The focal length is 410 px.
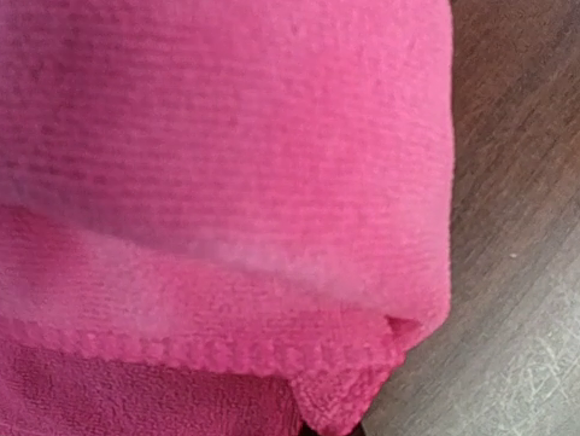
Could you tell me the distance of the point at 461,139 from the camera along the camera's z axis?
0.10 meters

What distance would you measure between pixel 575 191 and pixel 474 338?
52 mm

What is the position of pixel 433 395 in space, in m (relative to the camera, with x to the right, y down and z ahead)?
(0.038, 0.048, 0.098)

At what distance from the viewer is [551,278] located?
96mm

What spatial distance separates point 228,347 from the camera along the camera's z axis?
2.34 inches

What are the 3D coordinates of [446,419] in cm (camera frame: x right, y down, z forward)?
(4.3, 5.7, 9.8)

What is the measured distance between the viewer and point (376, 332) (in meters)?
0.06

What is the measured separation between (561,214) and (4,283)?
13.1 centimetres

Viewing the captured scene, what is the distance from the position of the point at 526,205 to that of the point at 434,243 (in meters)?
0.06

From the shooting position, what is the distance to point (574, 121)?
0.10 m

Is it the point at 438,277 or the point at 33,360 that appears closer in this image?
the point at 438,277

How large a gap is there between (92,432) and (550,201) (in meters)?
0.15

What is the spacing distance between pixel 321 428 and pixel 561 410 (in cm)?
8.0

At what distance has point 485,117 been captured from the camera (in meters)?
0.10

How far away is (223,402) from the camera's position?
0.303ft

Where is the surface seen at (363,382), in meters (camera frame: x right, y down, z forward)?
(0.015, 0.034, 0.077)

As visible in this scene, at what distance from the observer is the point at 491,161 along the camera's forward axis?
9.7cm

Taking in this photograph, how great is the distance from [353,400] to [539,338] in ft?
0.20

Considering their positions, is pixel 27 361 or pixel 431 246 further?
pixel 27 361

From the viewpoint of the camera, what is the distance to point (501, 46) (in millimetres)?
97

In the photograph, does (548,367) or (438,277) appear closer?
(438,277)
